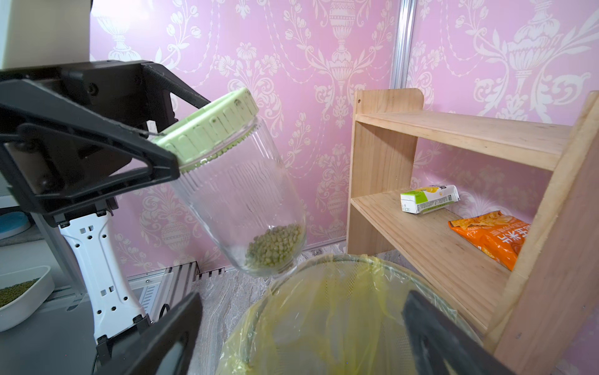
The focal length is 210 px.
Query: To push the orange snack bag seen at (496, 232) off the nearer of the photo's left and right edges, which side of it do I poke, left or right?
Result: Left
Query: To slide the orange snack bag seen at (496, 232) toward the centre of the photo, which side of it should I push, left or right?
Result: Right
